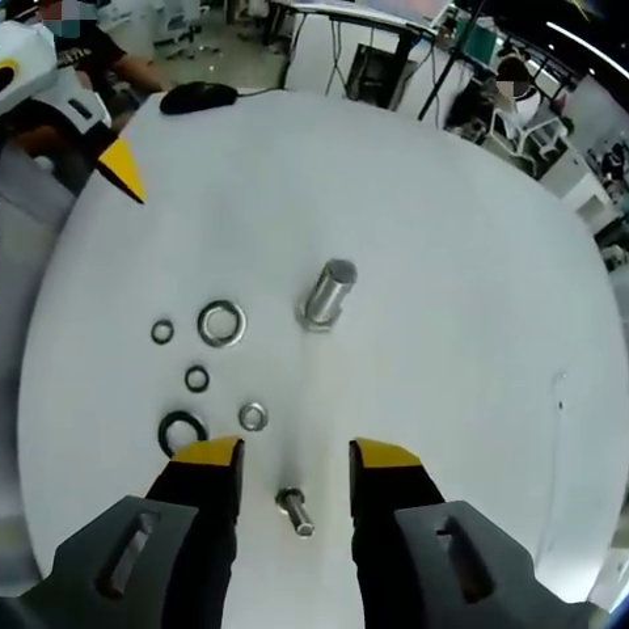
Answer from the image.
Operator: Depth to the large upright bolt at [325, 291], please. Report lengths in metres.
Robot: It's roughly 0.159 metres from the lens.
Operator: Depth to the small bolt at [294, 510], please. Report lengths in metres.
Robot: It's roughly 0.129 metres from the lens.
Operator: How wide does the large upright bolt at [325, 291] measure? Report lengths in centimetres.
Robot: The large upright bolt at [325, 291]: about 2.0 centimetres.
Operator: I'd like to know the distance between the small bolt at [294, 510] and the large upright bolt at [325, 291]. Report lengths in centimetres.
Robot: Straight line: 12.7 centimetres.
